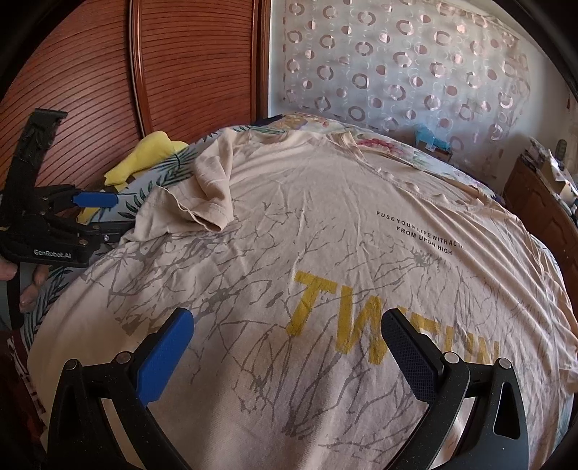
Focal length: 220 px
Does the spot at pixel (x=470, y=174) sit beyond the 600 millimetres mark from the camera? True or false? True.
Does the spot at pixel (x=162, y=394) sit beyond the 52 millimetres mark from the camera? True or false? True.
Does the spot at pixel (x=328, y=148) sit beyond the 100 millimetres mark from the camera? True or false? True.
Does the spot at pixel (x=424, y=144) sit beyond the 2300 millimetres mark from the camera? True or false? False.
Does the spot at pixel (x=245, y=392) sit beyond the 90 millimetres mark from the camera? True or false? True.
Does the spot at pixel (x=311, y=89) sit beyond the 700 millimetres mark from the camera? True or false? True.
